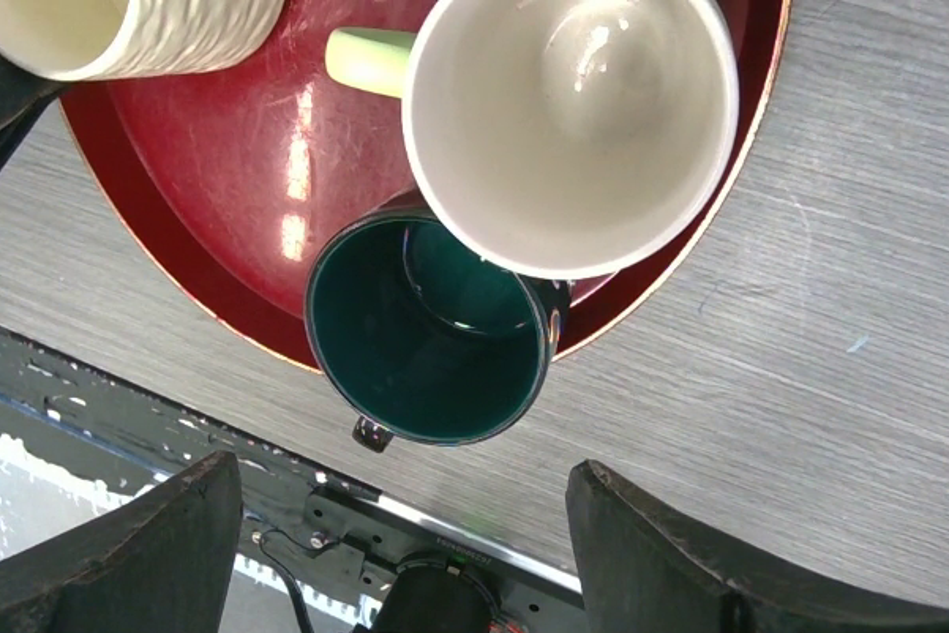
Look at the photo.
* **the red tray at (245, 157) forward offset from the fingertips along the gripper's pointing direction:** 8 inches
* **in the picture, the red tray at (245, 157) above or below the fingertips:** above
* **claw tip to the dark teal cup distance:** 7 inches
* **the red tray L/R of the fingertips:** left
